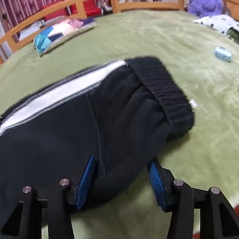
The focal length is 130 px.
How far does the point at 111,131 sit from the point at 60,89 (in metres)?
0.142

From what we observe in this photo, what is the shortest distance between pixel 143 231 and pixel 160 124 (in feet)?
0.414

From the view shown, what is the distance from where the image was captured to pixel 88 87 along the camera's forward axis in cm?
20.9

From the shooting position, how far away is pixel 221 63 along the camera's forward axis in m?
0.275

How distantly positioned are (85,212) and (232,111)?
0.958 ft

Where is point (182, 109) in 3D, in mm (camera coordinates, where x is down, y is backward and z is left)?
(-11, -134, -71)

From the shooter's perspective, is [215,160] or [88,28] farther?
[88,28]

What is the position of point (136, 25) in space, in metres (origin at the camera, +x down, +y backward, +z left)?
(-0.491, -0.547, -0.085)

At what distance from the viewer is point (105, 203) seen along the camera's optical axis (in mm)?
135

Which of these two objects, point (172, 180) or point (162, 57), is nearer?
point (172, 180)

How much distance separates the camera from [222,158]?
0.452 feet

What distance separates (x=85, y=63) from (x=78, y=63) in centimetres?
2.5

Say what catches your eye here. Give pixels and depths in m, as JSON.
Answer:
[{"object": "elastic waistband", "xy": [162, 90], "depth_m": 0.144}]

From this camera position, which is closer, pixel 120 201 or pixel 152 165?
pixel 152 165

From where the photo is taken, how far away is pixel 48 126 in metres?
0.187

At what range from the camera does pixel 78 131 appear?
0.174 m

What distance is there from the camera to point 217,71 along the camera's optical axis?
0.823ft

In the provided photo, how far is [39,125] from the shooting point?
191 millimetres
